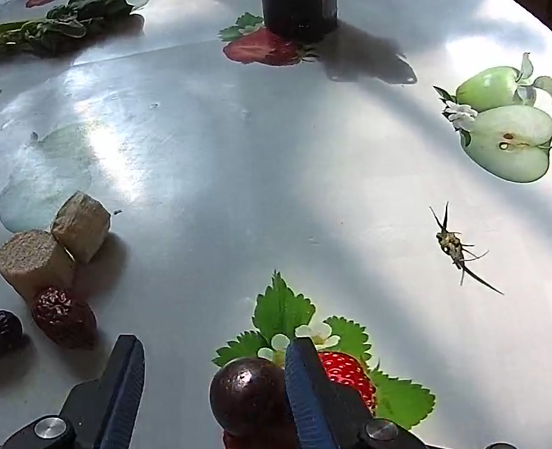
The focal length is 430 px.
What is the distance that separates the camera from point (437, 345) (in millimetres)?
150

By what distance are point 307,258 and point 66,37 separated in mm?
296

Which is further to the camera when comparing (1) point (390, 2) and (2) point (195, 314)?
(1) point (390, 2)

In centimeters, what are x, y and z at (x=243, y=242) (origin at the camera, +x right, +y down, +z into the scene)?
(-1.4, 0.8, 18.3)

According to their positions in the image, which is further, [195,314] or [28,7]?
[28,7]

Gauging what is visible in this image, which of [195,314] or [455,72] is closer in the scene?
[195,314]

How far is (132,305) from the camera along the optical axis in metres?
0.17

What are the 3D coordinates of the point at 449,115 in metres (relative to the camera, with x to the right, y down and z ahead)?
(0.103, -0.063, 0.231)

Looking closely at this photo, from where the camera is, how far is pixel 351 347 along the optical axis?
5.96 inches

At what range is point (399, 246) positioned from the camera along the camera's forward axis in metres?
0.18

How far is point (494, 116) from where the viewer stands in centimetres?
22.2

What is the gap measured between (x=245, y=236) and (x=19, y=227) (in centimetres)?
12.2

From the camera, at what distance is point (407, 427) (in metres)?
0.13

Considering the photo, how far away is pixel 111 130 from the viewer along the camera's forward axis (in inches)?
9.42

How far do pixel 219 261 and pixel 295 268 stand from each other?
0.03 m

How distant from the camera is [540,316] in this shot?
151 mm

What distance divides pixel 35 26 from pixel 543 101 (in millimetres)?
407
